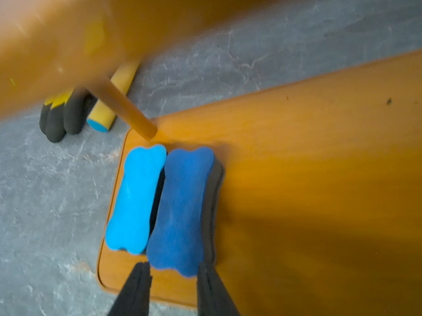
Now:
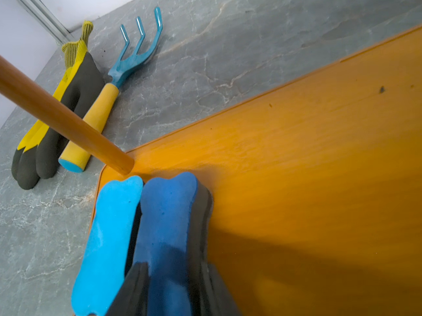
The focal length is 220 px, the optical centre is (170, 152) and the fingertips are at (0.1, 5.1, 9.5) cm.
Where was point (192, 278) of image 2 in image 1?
[204, 229]
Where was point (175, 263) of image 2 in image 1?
[192, 217]
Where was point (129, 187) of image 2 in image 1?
[154, 154]
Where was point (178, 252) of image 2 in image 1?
[195, 209]
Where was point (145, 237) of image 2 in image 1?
[168, 196]
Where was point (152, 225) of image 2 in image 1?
[174, 187]
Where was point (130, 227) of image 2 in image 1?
[155, 186]
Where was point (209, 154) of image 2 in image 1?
[226, 134]
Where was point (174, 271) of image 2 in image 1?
[191, 222]
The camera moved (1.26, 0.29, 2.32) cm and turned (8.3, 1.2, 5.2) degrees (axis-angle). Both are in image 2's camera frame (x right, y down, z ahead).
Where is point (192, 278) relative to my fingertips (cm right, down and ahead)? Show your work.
Match in image 1: (204, 229)
Lens distortion: small, but non-square pixels can throw off triangulation
Depth by eye ≈ 9.7 cm
Right of the camera ≈ 1.0 cm
Down from the camera ≈ 5.2 cm
From the fingertips = (right, down, depth) − fingertips = (1.0, 5.2, 9.7) − (0.1, 5.1, 9.5) = (0.9, 0.1, 0.2) cm
Between the fingers? yes
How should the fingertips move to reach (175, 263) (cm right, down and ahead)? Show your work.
Match in image 1: (192, 217)
Lens distortion: small
Without the rotation = (192, 217) rotated by (-8.3, -1.2, -5.2) degrees = (196, 251)
Disparity in x = 196 − 175 = 21 px
Pixels from centre = 196 − 170 = 26 px
Depth = (focal length × move right − pixels from centre × move ahead) ÷ disparity = (220 × 1.26 − 26 × 2.32) ÷ 21 = (277.2 − 60.32) ÷ 21 = 216.88 ÷ 21 = 10.3 cm
Right of the camera ≈ 0.2 cm
Down from the camera ≈ 4.9 cm
From the fingertips = (right, down, depth) − fingertips = (0.2, 4.9, 10.3) − (0.1, 5.1, 9.5) = (0.1, -0.2, 0.8) cm
Between the fingers? maybe
